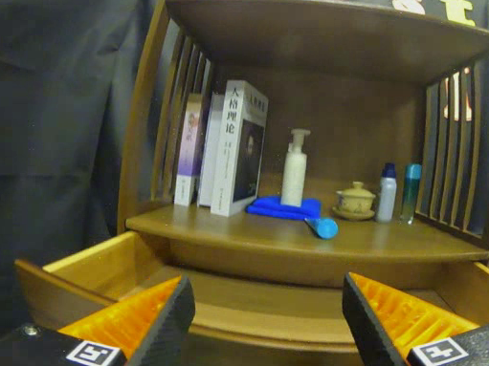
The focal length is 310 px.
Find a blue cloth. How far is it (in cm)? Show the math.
Pixel: (263, 207)
Opposite edges: (250, 204), (320, 210)
Apparent span = √((320 - 250)² + (210 - 204)²) = 70 px
Physical span ≈ 13.0 cm
Depth = focal length × physical span / apparent span = 310 × 13.0 / 70 = 57.6 cm
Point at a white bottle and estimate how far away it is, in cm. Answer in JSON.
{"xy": [298, 160], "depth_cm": 61.0}
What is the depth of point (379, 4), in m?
1.24
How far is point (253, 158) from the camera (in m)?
0.62
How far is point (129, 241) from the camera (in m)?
0.37
